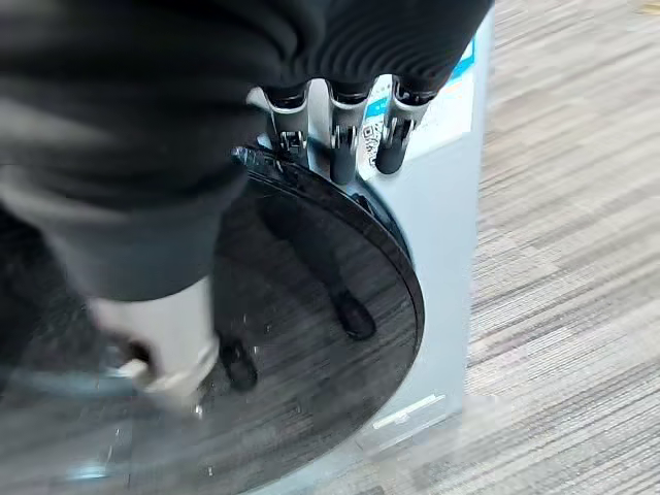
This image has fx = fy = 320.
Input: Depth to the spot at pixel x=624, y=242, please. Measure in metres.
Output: Roughly 0.597 m.
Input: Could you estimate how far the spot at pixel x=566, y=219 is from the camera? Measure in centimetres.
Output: Roughly 66.9 cm.
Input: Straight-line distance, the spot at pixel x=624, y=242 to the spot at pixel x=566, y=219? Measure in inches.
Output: Roughly 4.1 in.
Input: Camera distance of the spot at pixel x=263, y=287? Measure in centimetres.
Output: Roughly 20.2 cm.
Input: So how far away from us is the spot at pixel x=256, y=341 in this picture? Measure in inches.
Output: Roughly 9.3 in.
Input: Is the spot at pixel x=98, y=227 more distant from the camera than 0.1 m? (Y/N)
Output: N.
